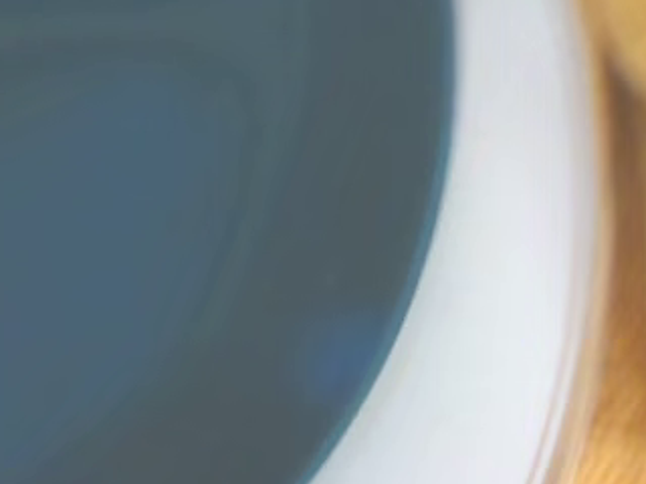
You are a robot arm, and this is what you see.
viewer distance to point (640, 31) (millimeters): 200
point (640, 31) to point (158, 154) dist (millimeters): 81
lens-to-point (449, 355) distance (millimeters): 196
sensor-to-point (507, 370) distance (millimeters): 195
estimated depth of point (642, 384) (millimeters): 198
estimated depth of point (531, 372) (millimeters): 195
point (158, 154) depth estimate (millimeters): 203
3D dist point (507, 370) to point (449, 355) (millimeters): 10
